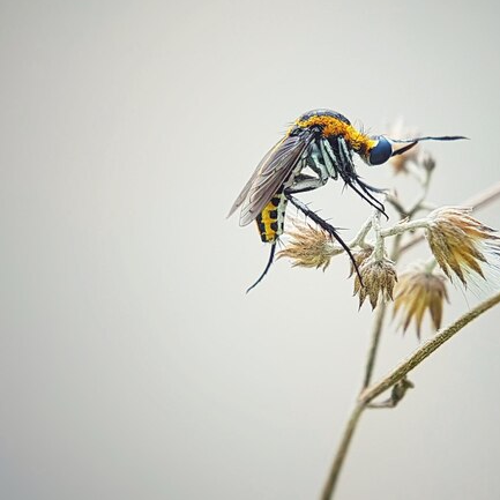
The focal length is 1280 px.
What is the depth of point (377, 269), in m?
0.07
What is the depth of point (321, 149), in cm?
7.1
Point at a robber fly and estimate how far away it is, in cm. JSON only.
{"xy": [325, 164], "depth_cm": 7.2}
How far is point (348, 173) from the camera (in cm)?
7.1
